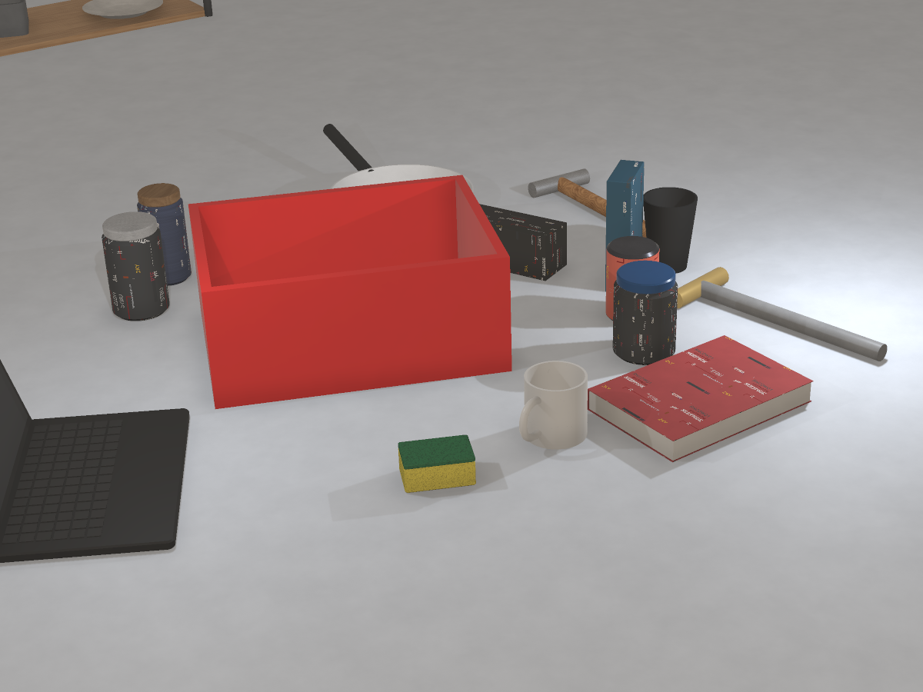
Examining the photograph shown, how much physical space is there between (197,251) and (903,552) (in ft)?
3.22

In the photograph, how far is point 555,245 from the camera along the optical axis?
7.846 feet

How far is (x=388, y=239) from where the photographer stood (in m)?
2.33

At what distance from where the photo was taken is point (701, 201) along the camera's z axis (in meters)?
2.65

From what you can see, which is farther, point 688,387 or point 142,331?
point 142,331

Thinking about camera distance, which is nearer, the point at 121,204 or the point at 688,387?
the point at 688,387

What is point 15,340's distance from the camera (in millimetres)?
2271

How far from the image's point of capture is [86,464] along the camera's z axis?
194.1cm

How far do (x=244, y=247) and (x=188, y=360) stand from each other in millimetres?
199

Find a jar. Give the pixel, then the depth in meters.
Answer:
(644, 312), 2.104 meters

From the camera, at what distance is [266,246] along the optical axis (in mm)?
2298

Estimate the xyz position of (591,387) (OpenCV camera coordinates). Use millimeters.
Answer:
(167, 54, 2034)

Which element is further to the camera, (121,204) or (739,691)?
(121,204)

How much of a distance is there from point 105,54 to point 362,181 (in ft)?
3.48

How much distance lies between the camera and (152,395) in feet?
6.94

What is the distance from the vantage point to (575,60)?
3.34 m

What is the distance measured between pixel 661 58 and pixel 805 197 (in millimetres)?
797

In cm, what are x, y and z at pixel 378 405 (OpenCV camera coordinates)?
(-10.9, 7.8, 207.3)
